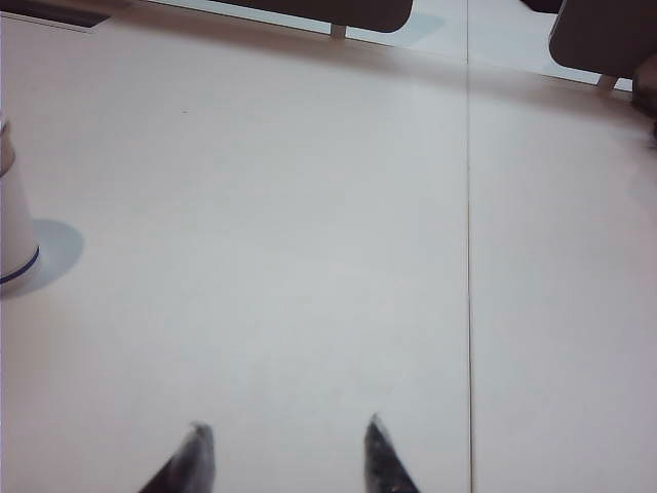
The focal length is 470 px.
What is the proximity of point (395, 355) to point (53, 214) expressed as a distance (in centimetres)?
28.0

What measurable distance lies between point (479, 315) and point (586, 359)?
7.3 cm

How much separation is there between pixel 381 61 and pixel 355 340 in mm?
486

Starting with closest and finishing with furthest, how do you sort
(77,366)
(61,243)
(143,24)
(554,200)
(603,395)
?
(77,366)
(603,395)
(61,243)
(554,200)
(143,24)

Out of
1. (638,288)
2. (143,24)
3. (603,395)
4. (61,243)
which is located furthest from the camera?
(143,24)

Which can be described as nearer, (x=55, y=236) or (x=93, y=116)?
(x=55, y=236)

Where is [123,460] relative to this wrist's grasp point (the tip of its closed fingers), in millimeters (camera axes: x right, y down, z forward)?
(-98, 72, 142)

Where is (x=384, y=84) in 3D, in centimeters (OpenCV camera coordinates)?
(6.5, -20.8, 60.7)

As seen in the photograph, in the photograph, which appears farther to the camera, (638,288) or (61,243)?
(638,288)

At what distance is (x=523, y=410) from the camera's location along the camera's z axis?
283mm

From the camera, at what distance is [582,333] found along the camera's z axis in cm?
33.4

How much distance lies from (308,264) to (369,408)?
0.395 ft

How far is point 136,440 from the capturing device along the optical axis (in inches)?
9.66

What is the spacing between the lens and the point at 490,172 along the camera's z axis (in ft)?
1.57

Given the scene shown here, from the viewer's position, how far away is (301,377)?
0.927 feet

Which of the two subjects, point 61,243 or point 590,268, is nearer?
point 61,243

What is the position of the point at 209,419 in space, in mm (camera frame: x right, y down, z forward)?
(-68, 96, 257)

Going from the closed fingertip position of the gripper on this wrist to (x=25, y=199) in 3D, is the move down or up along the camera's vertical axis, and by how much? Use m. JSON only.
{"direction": "up", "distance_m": 0.065}

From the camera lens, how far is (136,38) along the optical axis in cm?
62.7

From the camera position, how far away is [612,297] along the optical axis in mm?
364

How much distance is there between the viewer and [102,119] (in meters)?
0.47

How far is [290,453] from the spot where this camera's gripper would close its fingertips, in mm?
171

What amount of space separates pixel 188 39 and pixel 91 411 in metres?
0.54

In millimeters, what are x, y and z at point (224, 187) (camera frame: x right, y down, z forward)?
(-97, -51, 412)

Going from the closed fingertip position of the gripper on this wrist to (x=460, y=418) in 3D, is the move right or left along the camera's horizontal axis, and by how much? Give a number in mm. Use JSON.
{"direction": "right", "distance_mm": 83}

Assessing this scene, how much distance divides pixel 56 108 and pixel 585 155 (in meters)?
0.57

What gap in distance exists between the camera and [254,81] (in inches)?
22.48
